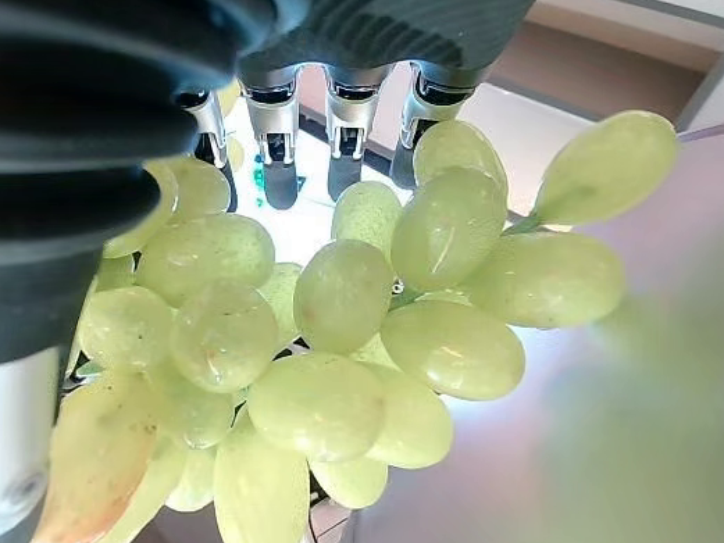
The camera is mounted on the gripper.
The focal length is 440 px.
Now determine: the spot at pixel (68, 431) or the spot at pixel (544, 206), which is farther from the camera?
spot at pixel (544, 206)

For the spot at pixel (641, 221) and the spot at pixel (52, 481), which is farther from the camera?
spot at pixel (641, 221)

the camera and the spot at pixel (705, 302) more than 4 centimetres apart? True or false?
true

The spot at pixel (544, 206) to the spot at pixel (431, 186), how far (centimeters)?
2.6

